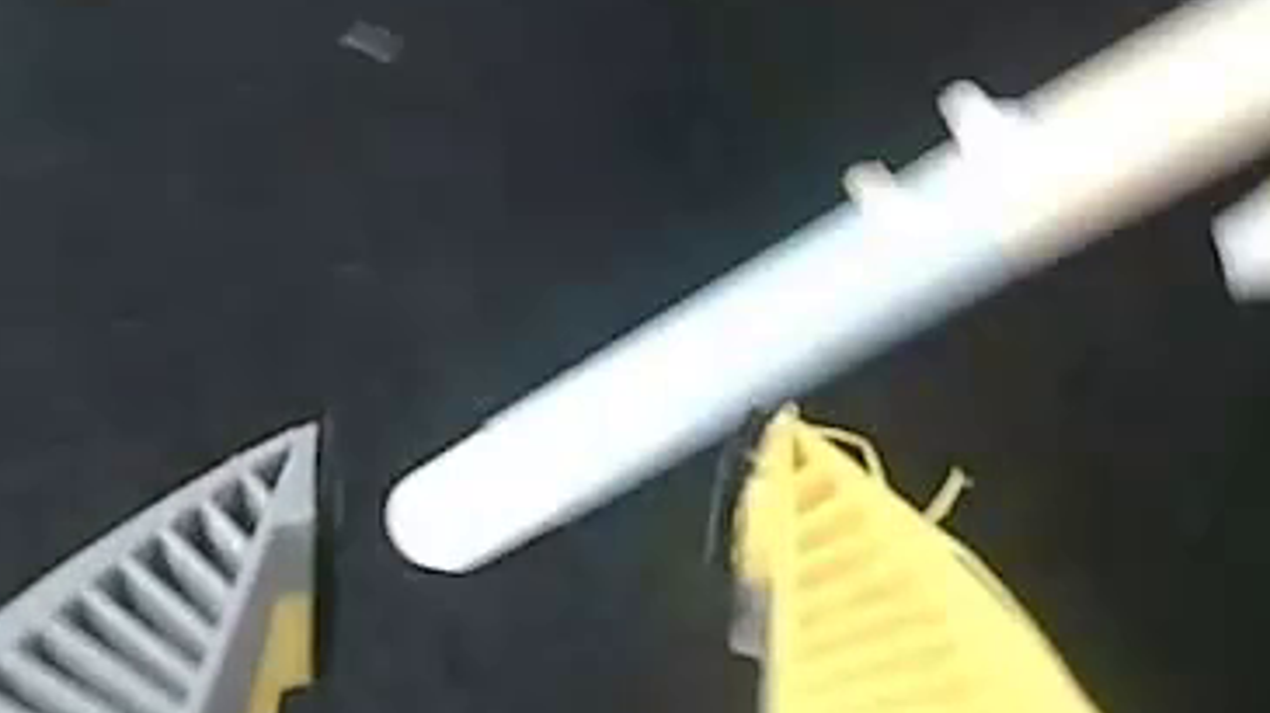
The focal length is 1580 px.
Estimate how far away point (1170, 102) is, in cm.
17.4
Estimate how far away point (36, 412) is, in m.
0.195
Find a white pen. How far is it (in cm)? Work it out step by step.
Location: (1003, 193)
Endpoints: (940, 114), (1022, 271)
Span in the image = √((1022 - 940)² + (271 - 114)²) = 177 px
Physical span ≈ 2.0 cm
Distance from the camera = focal length × physical span / span in the image = 1580 × 2.0 / 177 = 17.9 cm
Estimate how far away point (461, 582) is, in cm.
18.3
